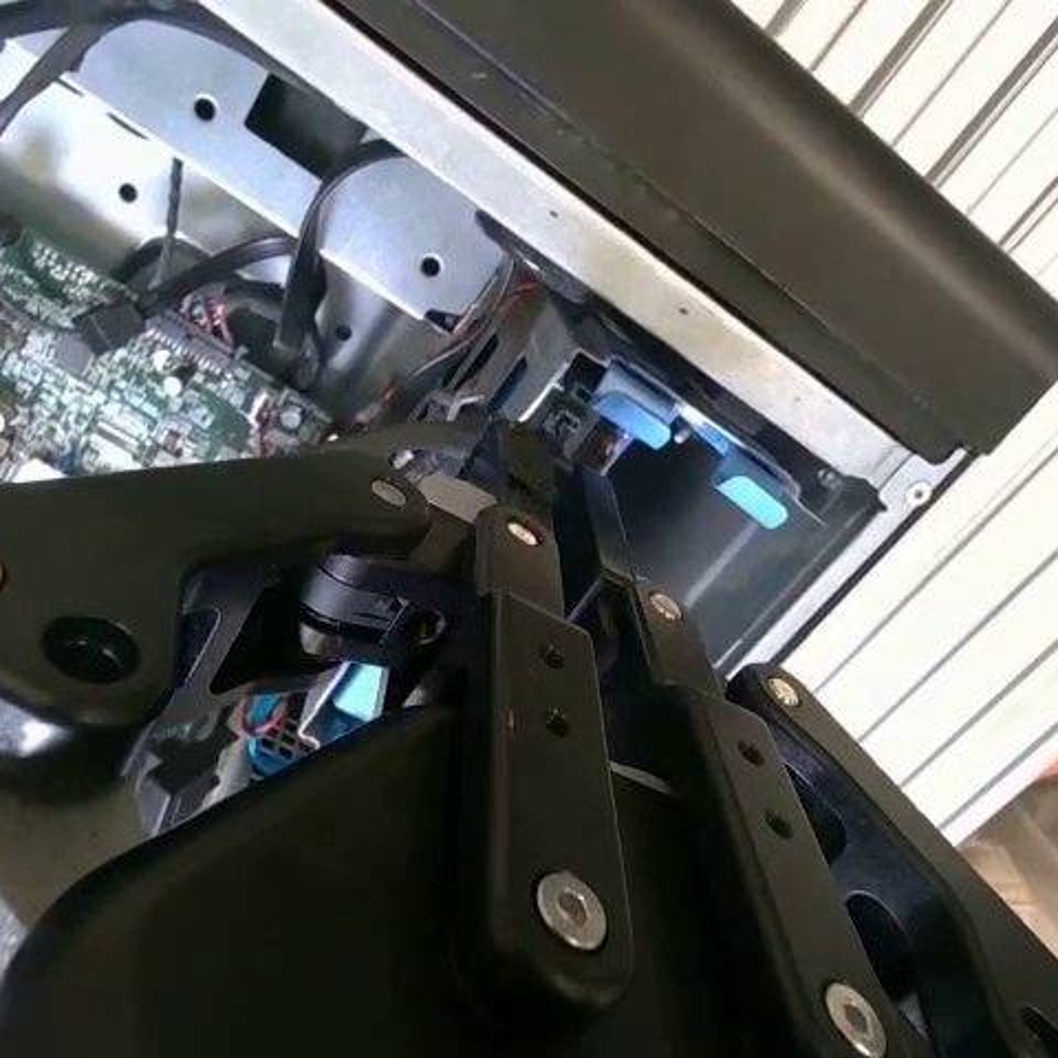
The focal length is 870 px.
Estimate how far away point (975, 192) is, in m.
0.308
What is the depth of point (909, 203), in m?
0.151
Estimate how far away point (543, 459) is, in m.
0.145
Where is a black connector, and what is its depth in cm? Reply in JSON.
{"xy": [111, 325], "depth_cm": 27.0}
